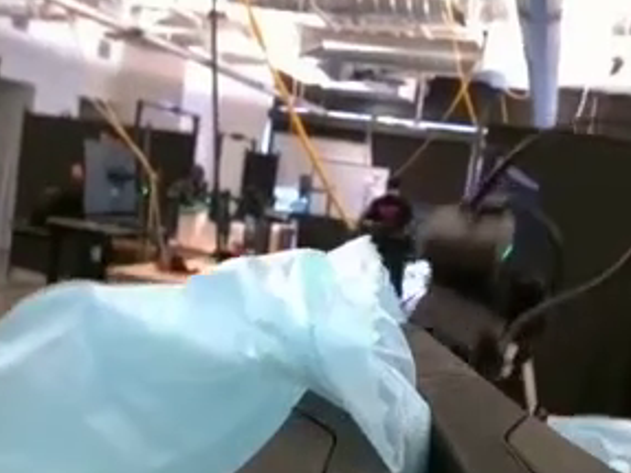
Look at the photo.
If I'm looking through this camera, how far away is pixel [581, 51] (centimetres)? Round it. 395 cm
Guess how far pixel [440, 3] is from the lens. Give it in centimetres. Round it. 416 cm
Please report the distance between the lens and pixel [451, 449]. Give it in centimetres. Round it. 7 cm
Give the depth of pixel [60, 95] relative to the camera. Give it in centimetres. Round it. 489 cm
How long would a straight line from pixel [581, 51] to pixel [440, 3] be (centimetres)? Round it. 85 cm
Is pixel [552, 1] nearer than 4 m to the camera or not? yes
